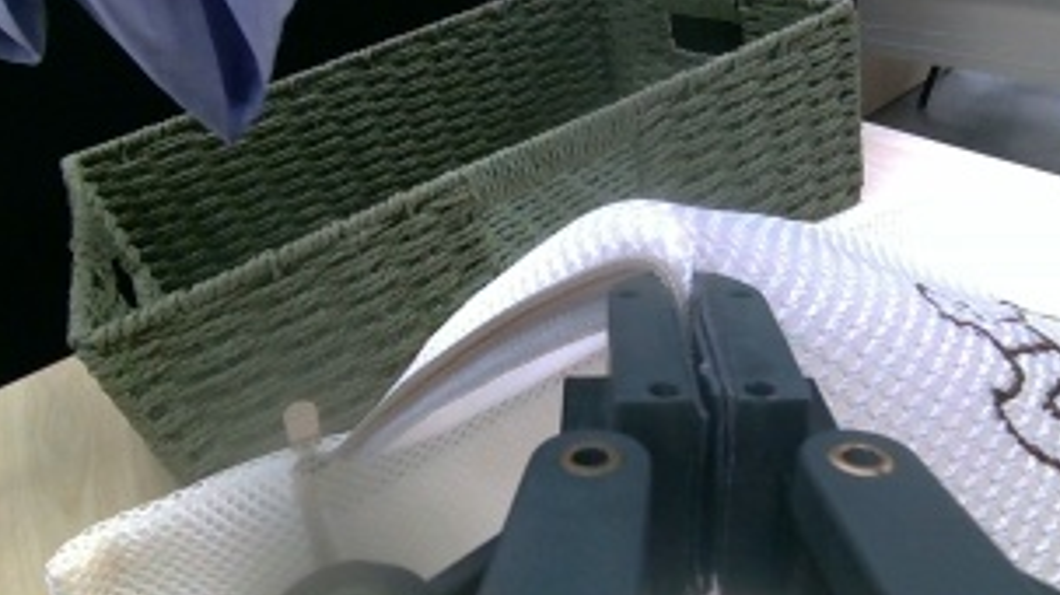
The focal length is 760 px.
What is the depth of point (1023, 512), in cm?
13.9
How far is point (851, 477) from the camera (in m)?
0.069
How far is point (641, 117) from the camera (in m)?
0.347
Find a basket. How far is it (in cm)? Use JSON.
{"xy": [281, 253], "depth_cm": 28.0}
